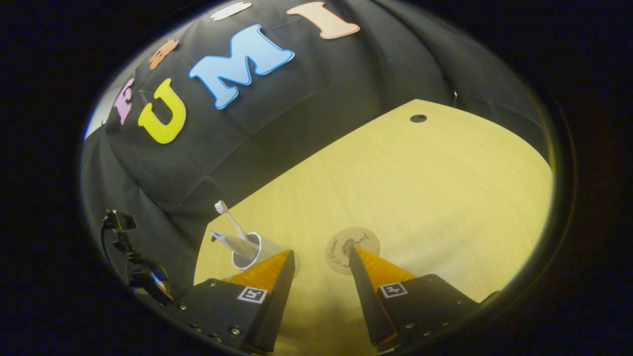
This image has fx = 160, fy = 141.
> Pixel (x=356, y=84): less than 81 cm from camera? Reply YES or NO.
YES
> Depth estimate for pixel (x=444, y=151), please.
About 0.257 m.
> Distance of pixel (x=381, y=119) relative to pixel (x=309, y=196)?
Best guess: 0.395 m.
